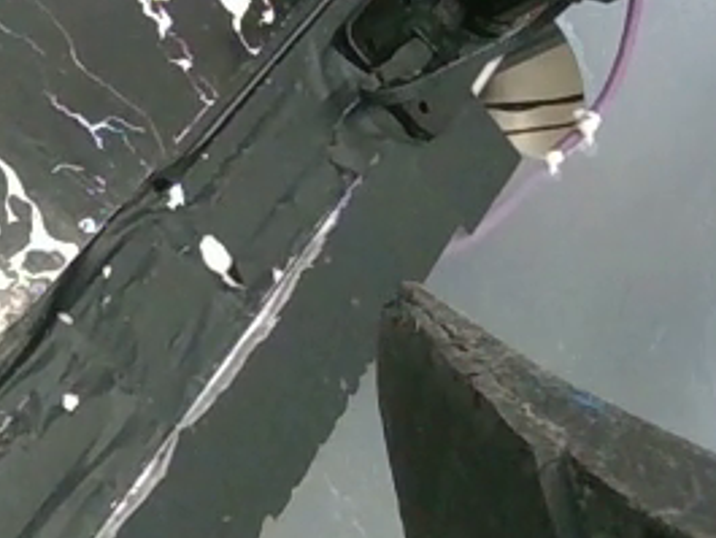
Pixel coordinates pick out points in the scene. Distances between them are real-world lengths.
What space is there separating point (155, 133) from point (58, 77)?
0.047 m

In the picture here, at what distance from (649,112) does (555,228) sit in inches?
4.94

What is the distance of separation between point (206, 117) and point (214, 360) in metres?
0.104

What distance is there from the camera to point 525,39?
641 mm

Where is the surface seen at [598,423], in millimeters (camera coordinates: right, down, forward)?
(19, 12, 103)

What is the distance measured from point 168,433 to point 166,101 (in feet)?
0.445

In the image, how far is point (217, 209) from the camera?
48.6 cm

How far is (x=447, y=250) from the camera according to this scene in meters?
0.567

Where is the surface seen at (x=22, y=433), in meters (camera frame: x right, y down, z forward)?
(-0.119, 0.059, 0.407)

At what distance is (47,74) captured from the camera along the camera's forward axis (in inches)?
17.41

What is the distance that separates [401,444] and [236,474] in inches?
13.05

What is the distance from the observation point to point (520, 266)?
0.599m

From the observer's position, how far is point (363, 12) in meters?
0.557

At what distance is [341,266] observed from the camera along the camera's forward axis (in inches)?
20.47

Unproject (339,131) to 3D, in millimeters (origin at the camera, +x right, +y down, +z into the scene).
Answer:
(-10, -63, 540)

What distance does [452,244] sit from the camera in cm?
57.1

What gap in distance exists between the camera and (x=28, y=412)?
41.0 cm
